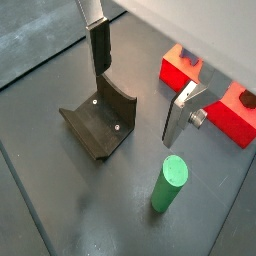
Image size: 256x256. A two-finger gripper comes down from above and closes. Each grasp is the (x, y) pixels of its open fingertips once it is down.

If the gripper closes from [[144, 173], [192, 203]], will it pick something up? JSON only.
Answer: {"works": true}

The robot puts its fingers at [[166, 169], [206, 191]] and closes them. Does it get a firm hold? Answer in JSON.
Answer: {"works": false, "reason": "finger_hits_object"}

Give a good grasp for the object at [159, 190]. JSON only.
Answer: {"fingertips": [[153, 166], [185, 197]]}

